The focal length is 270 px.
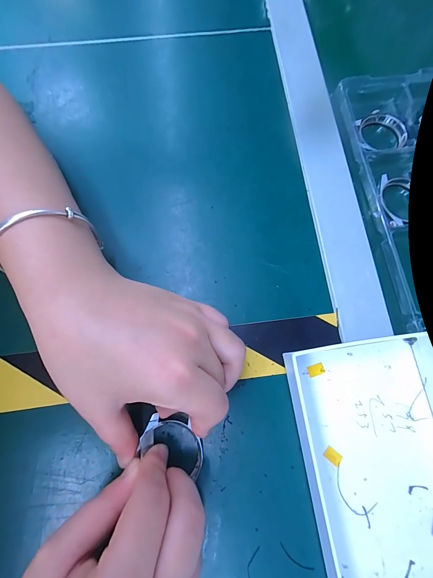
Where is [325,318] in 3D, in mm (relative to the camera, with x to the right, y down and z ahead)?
(84, 22, 205)

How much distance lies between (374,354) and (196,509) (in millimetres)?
153

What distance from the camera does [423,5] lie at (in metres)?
0.49

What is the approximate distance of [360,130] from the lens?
24.9cm

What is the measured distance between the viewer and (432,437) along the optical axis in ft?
0.59

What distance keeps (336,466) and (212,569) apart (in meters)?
0.10

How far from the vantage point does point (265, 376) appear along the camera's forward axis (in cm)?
19.5

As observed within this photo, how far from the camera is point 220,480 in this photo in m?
0.18

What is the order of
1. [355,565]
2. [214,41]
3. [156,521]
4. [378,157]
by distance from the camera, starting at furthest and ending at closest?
[214,41] → [378,157] → [355,565] → [156,521]

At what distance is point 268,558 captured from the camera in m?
0.17

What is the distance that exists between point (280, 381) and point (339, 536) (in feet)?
0.32

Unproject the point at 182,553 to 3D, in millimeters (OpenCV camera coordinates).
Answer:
(-16, 122, 123)

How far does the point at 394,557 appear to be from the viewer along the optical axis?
0.17 metres

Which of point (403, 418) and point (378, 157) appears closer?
point (403, 418)

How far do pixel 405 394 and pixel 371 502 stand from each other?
7.4 cm

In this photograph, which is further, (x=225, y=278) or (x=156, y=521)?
(x=225, y=278)

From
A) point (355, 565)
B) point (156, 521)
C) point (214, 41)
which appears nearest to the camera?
point (156, 521)

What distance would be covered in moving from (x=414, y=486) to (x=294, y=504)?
3.13 inches

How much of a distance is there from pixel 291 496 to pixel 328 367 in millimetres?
87

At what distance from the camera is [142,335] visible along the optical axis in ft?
0.45

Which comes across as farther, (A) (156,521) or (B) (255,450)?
(B) (255,450)

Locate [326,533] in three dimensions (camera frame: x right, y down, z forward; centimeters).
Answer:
(6.9, 15.4, 16.9)

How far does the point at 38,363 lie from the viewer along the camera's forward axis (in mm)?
195
